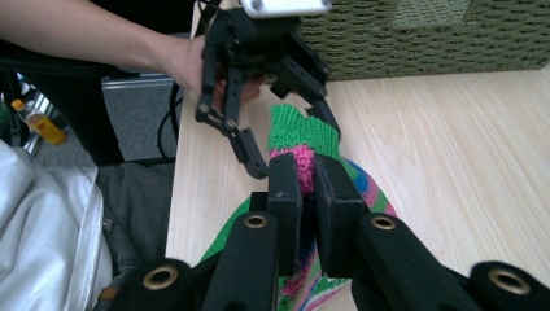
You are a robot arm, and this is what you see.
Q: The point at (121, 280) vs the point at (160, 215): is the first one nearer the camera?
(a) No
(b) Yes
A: b
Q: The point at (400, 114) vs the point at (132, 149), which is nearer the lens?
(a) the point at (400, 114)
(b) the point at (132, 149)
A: a
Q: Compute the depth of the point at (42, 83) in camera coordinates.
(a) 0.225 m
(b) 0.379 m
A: b
